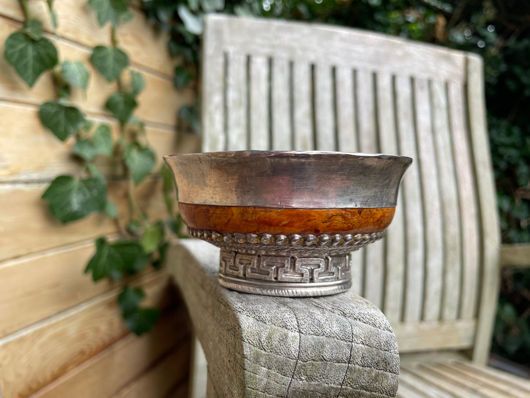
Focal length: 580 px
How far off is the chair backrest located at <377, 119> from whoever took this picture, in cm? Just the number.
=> 95.2
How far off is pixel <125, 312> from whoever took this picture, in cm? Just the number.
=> 90.7
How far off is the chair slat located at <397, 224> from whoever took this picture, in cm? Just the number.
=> 92.3
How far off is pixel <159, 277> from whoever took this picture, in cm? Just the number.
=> 103.8
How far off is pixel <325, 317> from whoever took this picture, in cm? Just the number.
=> 51.5
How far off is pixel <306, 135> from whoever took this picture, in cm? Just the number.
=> 92.1
